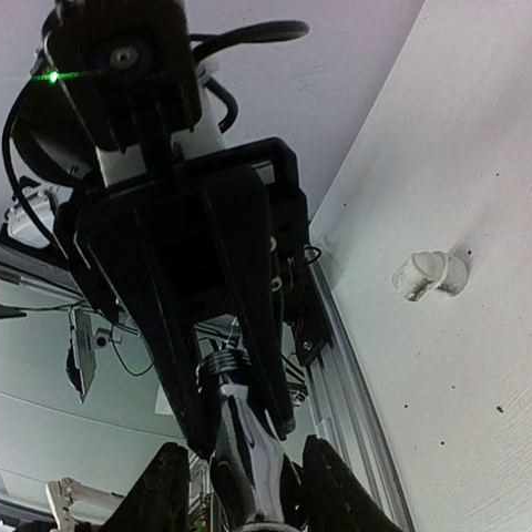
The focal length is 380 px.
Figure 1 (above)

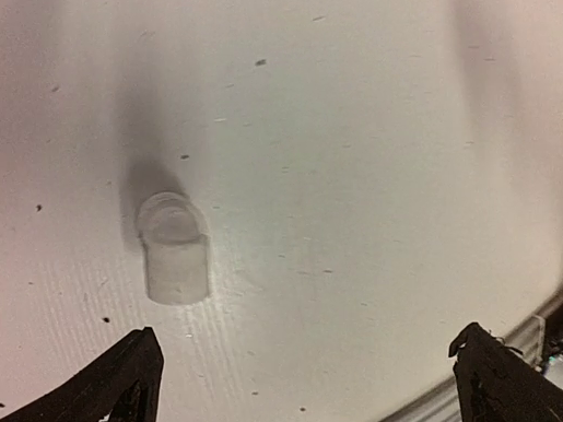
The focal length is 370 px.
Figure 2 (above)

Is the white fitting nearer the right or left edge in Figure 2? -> left
